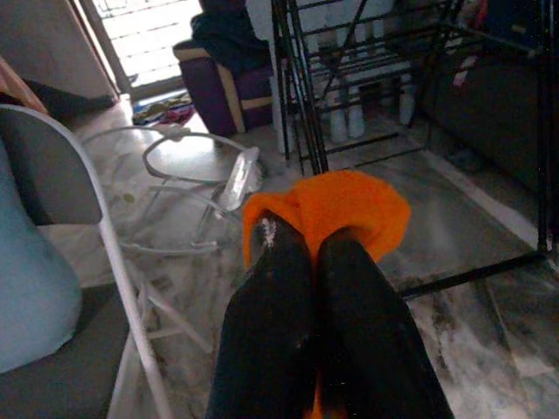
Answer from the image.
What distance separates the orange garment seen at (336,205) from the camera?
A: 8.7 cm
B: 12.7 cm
A
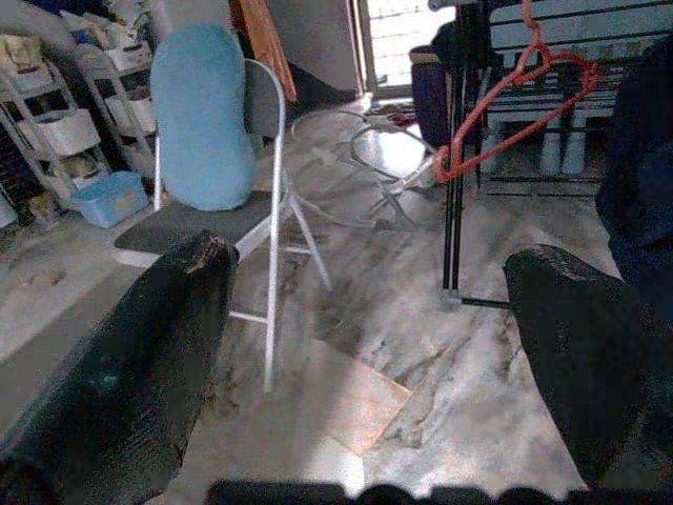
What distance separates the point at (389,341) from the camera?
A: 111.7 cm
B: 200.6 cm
A
